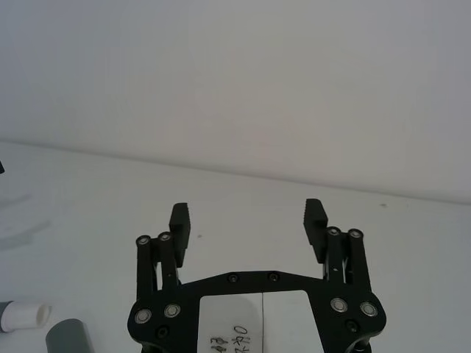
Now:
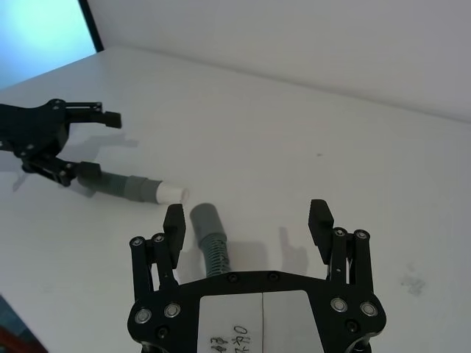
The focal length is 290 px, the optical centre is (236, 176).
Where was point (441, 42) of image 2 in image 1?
[286, 126]
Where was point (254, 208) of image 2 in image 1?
[124, 308]
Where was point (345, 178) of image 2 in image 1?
[222, 255]
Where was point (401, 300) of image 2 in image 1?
out of view
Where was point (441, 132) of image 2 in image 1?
[302, 199]
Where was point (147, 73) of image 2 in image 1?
[6, 161]
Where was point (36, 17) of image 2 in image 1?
out of view
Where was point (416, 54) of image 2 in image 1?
[271, 135]
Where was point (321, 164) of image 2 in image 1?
[198, 244]
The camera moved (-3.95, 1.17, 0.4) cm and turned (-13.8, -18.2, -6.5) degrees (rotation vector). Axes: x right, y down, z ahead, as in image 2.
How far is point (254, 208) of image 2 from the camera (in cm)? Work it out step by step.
In image 1: (124, 308)
Lens distortion: small
With the camera's turn undone = (124, 308) rotated by (13.8, 18.2, 6.5) degrees = (217, 218)
Shift in x = 217 - 254 = -37 px
Pixels from centre = 217 - 236 = -19 px
Depth = (focal length * move right - pixels from centre * move ahead) / shift = (290 * (-3.95) - (-19) * 0.4) / (-37) = (-1145.5 - (-7.6)) / (-37) = -1137.9 / (-37) = 30.8 cm
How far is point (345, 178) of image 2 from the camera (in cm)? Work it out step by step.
In image 1: (222, 255)
Lens distortion: small
With the camera's turn undone = (222, 255) rotated by (13.8, 18.2, 6.5) degrees = (310, 187)
Shift in x = 310 - 345 = -35 px
Pixels from centre = 310 - 236 = 74 px
Depth = (focal length * move right - pixels from centre * move ahead) / shift = (290 * (-3.95) - 74 * 0.4) / (-35) = (-1145.5 - 29.6) / (-35) = -1175.1 / (-35) = 33.6 cm
